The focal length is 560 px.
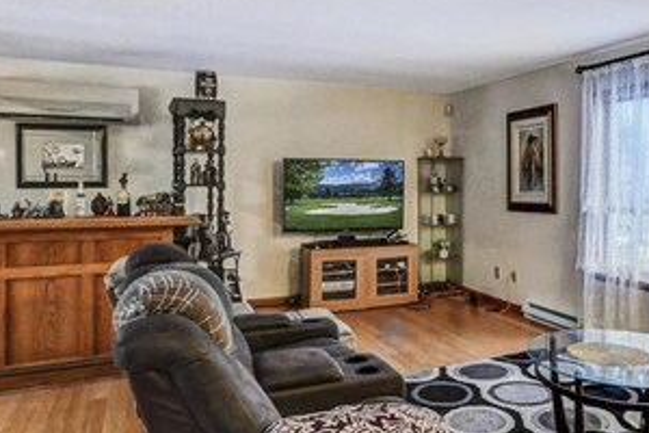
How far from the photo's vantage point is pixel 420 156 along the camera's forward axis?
6.19m

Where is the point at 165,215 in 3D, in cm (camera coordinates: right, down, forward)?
(-110, -2, 443)

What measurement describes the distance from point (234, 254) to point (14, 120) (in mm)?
2069

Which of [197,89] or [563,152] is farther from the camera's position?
[197,89]

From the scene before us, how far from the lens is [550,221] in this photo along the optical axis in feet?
15.4

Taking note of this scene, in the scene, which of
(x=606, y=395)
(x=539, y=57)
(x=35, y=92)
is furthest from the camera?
(x=35, y=92)

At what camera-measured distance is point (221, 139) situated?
5150mm

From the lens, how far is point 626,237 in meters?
3.73

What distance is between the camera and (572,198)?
175 inches

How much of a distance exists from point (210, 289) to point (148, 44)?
2680mm

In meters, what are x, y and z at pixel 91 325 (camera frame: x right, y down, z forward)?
(-1.44, 0.70, 4.02)

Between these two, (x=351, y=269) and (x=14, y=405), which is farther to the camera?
(x=351, y=269)

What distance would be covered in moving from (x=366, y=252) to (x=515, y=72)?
7.45 ft

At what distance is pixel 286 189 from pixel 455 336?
2226 millimetres

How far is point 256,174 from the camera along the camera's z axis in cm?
578

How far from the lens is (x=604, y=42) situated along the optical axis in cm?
375

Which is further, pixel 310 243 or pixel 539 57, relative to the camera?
pixel 310 243

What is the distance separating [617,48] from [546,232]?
169cm

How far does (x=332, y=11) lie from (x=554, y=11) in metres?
1.32

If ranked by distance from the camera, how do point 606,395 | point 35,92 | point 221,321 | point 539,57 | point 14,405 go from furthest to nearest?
point 35,92 > point 539,57 > point 14,405 > point 606,395 > point 221,321

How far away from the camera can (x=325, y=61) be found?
4725 millimetres

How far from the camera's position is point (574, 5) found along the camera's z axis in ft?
9.75

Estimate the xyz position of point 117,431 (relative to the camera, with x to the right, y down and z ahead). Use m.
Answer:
(-1.01, 1.10, 3.18)
